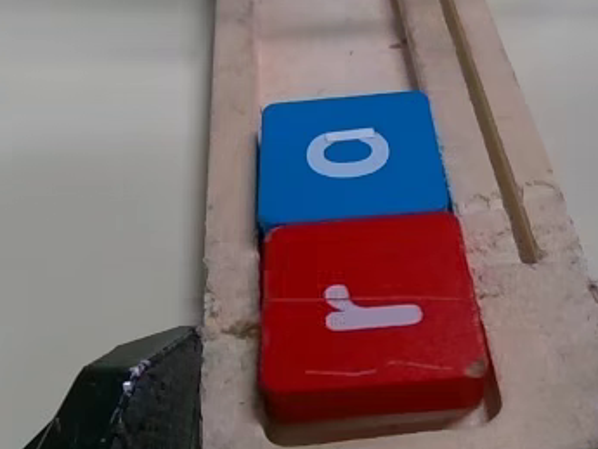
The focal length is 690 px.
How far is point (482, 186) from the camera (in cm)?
11.9
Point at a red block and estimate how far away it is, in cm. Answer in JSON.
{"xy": [370, 333], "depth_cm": 9.4}
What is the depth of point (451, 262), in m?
0.101
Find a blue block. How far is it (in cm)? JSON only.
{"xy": [347, 158], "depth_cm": 11.7}
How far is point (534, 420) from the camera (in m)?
0.091
